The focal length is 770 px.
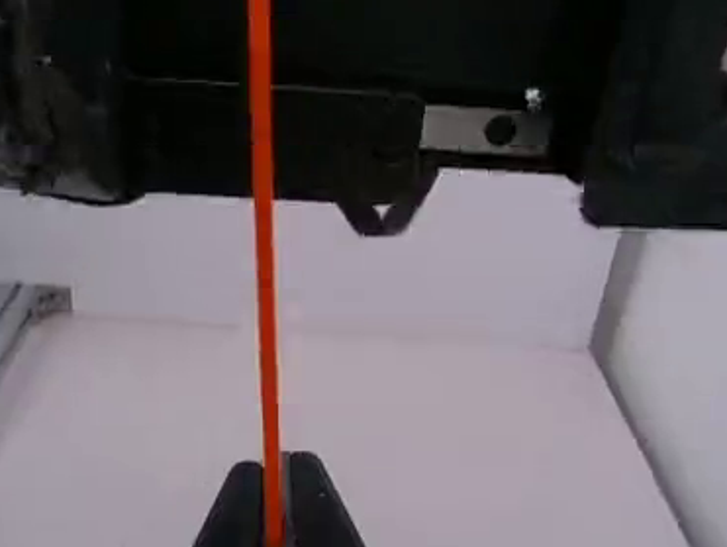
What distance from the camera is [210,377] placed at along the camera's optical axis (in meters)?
0.825

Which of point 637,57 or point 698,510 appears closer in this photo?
point 637,57

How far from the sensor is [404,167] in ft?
0.445

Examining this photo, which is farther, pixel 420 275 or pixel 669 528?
pixel 420 275

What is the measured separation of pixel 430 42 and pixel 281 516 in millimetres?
87

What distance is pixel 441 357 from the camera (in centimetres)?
91.4

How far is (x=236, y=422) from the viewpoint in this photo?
0.772m

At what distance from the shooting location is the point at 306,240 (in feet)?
2.812

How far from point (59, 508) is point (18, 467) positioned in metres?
0.067

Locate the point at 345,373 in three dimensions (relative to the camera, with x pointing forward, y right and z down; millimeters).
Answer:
(864, -21, 109)

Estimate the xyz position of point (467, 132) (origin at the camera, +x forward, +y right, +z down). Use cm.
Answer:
(14.5, 1.9, -2.6)

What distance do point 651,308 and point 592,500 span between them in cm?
22.5

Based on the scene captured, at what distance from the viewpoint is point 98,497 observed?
669 mm

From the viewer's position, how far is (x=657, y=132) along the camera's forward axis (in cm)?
12.5

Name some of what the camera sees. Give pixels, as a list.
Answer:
- strap [257,130]

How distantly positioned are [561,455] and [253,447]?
0.999 ft

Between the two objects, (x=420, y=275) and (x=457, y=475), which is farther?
(x=420, y=275)

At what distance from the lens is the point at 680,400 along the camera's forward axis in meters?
0.796
